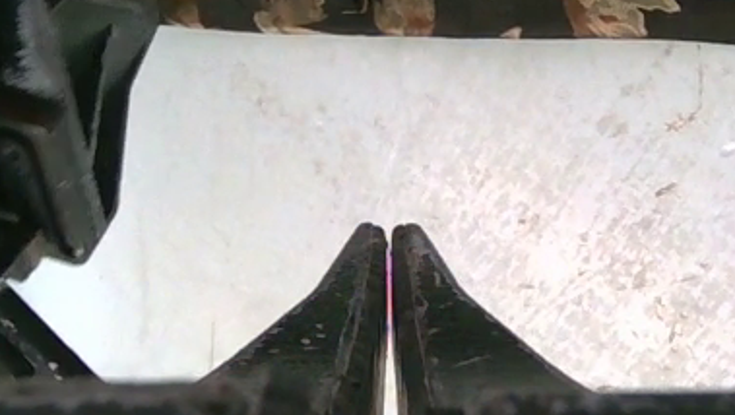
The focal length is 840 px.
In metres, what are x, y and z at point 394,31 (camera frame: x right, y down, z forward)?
(0.008, -0.050, 0.237)

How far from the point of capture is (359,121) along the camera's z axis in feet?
0.860

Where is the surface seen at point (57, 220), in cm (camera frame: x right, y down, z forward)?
(-6.9, 0.3, 18.7)

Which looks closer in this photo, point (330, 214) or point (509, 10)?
point (509, 10)

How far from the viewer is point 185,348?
33.9cm

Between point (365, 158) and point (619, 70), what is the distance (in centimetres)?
8.6

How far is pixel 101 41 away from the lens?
209mm

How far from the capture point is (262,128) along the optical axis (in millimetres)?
285

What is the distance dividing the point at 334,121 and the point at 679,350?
12.3 cm

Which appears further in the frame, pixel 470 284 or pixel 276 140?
pixel 276 140

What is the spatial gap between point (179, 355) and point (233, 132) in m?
0.103

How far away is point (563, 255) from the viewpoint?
237mm

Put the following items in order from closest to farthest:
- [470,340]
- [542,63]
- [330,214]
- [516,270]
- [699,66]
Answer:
[470,340]
[699,66]
[542,63]
[516,270]
[330,214]

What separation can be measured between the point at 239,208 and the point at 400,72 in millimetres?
86

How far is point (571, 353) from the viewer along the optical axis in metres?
0.245

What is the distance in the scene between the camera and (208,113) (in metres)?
0.297

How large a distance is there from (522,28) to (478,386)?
15.1 cm

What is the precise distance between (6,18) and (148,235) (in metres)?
0.188

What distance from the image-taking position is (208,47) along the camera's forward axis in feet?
0.947

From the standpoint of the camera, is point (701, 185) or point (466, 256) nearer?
point (701, 185)

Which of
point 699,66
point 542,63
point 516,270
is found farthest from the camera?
point 516,270

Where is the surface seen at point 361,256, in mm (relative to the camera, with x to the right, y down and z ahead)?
(-1, 7, 123)

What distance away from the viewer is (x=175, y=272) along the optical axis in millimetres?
330
